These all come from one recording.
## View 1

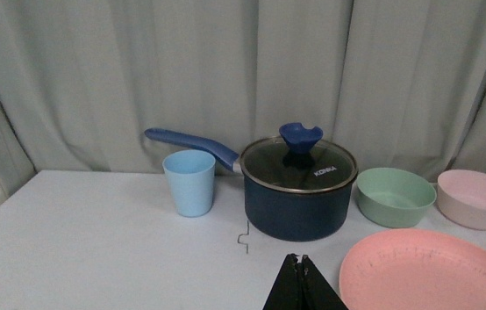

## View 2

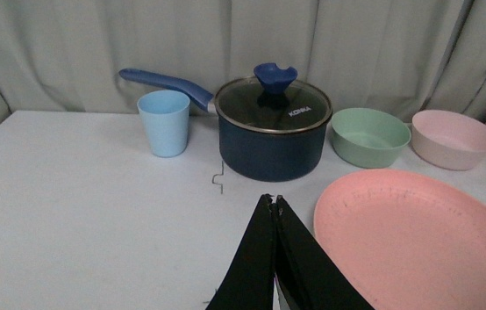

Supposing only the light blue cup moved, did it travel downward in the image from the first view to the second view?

no

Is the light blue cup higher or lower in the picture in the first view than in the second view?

lower

